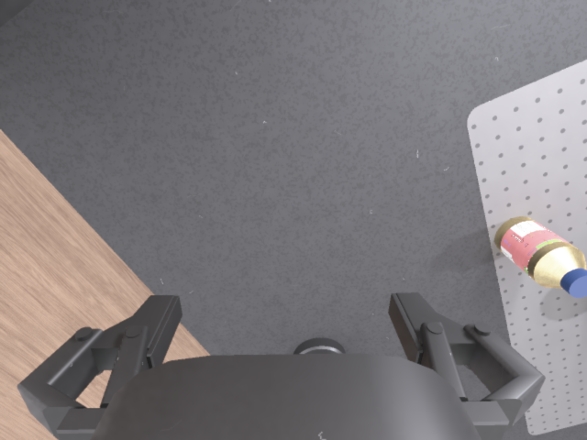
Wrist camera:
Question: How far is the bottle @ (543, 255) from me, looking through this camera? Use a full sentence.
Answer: The bottle @ (543, 255) has a depth from the camera of 370 mm.

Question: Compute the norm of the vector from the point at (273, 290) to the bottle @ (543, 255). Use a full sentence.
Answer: Taking depth into account, the point at (273, 290) and the bottle @ (543, 255) are 341 mm apart.

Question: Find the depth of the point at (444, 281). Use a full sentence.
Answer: Along the camera's viewing axis, the point at (444, 281) is 482 mm out.

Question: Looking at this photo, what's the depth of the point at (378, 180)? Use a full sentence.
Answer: Judging by eye, the point at (378, 180) is 410 mm from the camera.

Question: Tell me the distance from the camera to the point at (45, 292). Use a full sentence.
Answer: The point at (45, 292) has a depth from the camera of 1259 mm.

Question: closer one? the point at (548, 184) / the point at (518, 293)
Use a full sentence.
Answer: Looking at the point at (548, 184) and the point at (518, 293), what sits nearer the lens is the point at (548, 184).

